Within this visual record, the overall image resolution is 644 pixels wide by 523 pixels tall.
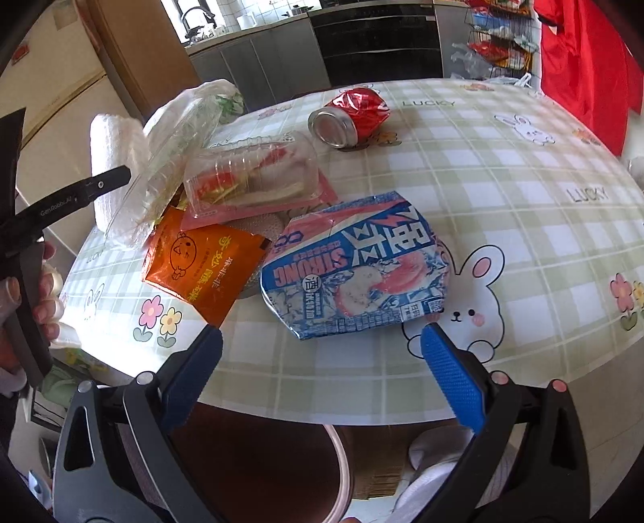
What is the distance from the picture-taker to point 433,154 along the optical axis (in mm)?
241

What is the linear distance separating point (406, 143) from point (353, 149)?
2.59 inches

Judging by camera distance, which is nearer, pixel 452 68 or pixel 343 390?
pixel 343 390

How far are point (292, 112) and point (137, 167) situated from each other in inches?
13.73

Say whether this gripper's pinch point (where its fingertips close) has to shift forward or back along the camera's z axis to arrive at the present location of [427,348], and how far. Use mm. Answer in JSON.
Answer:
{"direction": "back", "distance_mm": 24}

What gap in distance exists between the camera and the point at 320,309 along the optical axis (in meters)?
0.145

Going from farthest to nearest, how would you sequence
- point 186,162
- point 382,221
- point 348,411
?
point 186,162 > point 382,221 > point 348,411

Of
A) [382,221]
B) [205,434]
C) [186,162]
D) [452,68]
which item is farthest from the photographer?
[452,68]

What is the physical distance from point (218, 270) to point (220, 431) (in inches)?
11.39

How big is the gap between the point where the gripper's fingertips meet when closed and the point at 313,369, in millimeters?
40

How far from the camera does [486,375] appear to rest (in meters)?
0.068

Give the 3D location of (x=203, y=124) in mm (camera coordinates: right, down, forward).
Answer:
(-118, -131, 199)

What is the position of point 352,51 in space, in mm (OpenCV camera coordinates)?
(231, -1586, 1401)

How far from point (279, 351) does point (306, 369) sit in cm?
2.4

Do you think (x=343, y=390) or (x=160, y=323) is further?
(x=160, y=323)

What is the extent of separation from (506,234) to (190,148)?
0.293 m

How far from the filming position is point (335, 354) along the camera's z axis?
0.150m

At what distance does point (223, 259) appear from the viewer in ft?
0.587

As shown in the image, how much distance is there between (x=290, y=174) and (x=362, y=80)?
198.5 centimetres

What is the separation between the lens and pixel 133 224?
0.580 ft

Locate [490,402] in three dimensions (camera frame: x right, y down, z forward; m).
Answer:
(0.056, 0.048, 0.058)

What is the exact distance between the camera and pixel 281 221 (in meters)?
0.208

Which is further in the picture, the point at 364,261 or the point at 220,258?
the point at 220,258

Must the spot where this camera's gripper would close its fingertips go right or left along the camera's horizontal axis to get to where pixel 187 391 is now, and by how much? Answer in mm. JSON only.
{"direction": "left", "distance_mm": 52}

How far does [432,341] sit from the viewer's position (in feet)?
0.330

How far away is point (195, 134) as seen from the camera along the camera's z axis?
0.195 m

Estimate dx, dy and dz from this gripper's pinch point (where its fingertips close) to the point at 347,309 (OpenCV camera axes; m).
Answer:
(0.013, -0.007, 0.011)
